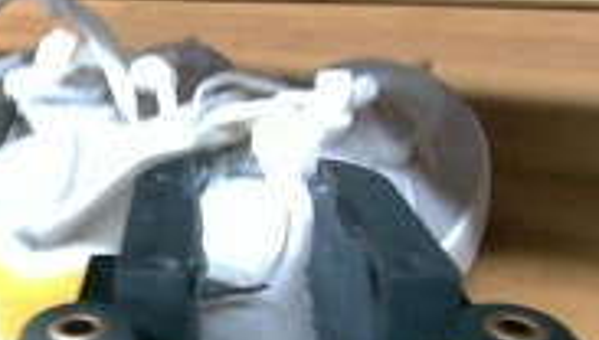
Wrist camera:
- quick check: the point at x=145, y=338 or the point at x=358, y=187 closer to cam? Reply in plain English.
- The point at x=145, y=338 is nearer the lens.
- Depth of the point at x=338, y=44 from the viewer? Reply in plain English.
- It's about 300 millimeters away.
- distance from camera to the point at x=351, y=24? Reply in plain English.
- Roughly 310 millimeters.
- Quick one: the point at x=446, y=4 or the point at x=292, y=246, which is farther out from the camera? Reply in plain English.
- The point at x=446, y=4 is deeper.
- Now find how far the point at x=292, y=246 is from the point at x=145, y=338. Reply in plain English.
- 32 millimeters or so.
